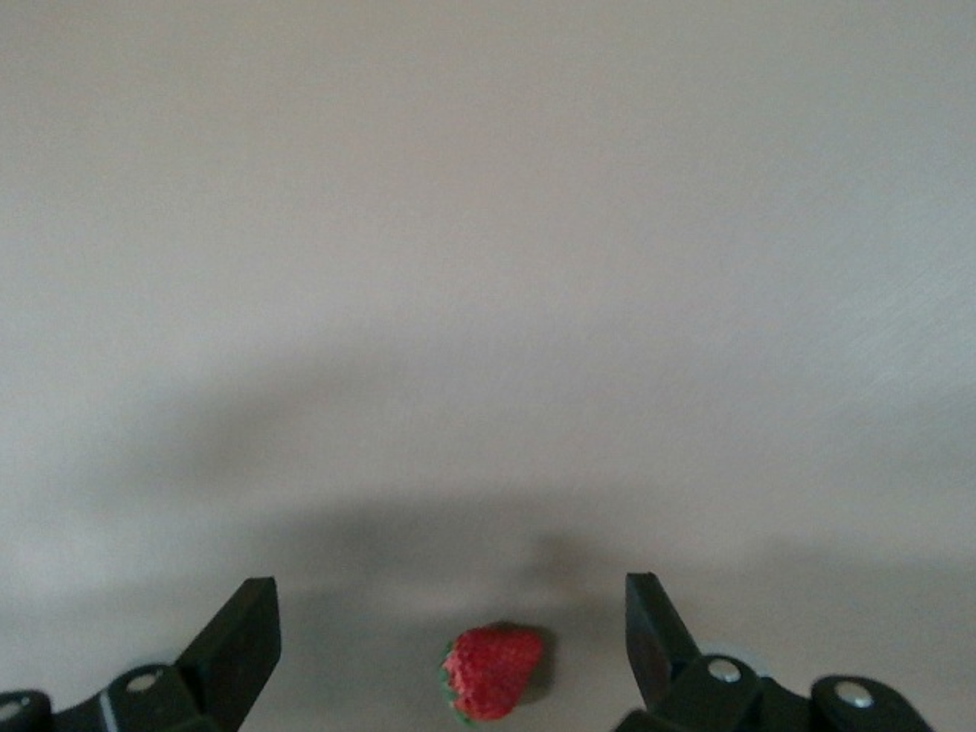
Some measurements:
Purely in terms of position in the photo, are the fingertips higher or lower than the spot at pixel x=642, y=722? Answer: The fingertips are higher in the photo.
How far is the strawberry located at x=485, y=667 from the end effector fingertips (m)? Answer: About 0.066 meters from the strawberry located at x=485, y=667.
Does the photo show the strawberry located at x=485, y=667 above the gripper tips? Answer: No.
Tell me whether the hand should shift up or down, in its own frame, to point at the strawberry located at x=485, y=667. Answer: It's down in the gripper's frame.
